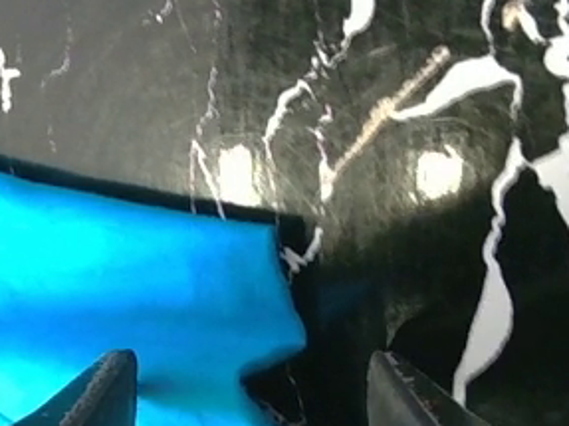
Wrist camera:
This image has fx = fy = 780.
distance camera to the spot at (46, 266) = 7.5 inches
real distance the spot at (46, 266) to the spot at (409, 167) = 3.9 inches
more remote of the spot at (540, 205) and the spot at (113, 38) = the spot at (113, 38)
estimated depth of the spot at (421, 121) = 5.3 inches
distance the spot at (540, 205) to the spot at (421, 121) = 1.0 inches
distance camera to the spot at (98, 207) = 7.2 inches
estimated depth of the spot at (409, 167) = 5.5 inches
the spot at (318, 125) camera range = 5.8 inches
